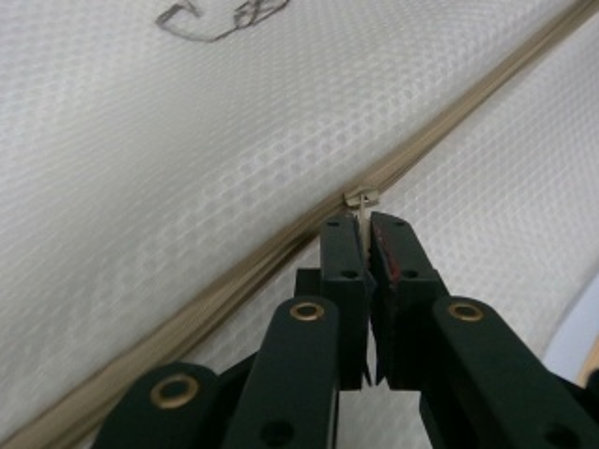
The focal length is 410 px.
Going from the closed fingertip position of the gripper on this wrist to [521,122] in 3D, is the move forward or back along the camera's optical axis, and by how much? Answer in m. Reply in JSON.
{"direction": "forward", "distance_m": 0.054}

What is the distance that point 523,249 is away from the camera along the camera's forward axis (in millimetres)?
146

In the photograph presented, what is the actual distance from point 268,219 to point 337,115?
0.044m

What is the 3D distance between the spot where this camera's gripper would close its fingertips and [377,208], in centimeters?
2.4

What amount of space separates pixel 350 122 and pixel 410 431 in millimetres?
91

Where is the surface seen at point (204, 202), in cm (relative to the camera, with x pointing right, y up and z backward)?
(-2.5, 0.6, -11.1)

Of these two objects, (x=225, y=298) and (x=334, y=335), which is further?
(x=225, y=298)

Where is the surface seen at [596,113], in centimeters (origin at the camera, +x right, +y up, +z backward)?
(13.8, 5.2, -18.0)

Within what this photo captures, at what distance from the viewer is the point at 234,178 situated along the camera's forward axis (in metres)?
0.115

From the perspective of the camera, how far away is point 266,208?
114 millimetres

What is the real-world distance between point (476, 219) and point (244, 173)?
3.36 inches

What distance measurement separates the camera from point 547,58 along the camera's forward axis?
0.573 feet

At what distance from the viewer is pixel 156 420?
5.3 centimetres

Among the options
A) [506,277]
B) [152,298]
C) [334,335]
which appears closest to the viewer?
[334,335]

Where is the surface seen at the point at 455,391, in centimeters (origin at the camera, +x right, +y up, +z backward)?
(2.4, -2.5, -6.0)

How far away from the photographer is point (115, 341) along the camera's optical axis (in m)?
0.096

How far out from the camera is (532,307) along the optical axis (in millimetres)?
134

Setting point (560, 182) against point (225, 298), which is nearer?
point (225, 298)

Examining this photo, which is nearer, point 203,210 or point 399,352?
point 399,352

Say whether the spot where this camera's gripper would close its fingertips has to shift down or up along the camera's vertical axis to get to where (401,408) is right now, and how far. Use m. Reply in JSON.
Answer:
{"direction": "down", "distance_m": 0.036}

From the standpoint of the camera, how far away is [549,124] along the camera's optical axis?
171 millimetres

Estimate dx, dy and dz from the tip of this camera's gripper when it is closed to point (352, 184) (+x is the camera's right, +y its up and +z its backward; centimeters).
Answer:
(0.1, 2.0, -1.7)

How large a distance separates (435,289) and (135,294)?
70 mm

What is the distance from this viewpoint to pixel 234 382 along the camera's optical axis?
64 mm

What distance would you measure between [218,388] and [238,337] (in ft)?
0.138

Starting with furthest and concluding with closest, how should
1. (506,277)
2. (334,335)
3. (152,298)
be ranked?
1. (506,277)
2. (152,298)
3. (334,335)
